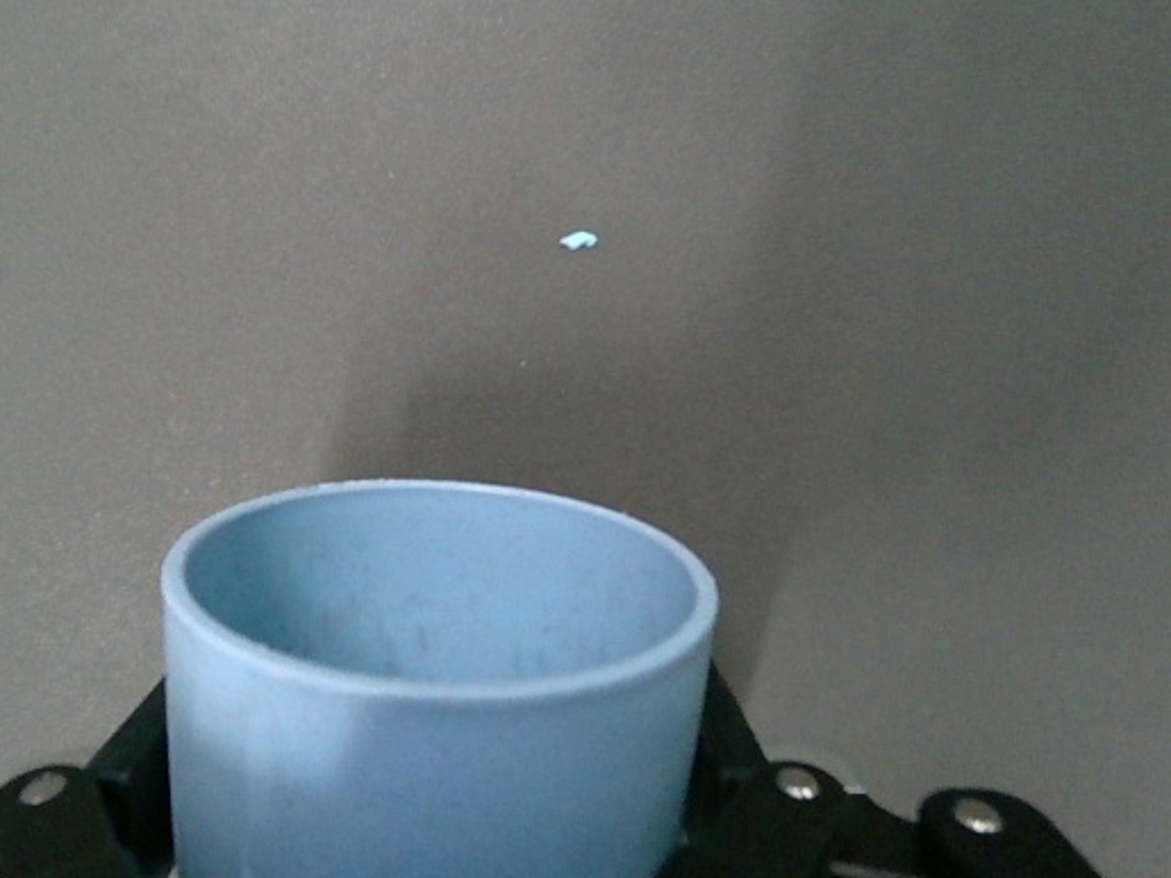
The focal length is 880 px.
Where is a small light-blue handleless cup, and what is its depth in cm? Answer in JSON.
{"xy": [462, 731], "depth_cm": 9.4}
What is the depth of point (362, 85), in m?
0.19
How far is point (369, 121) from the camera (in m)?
0.19
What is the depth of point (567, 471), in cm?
18.9
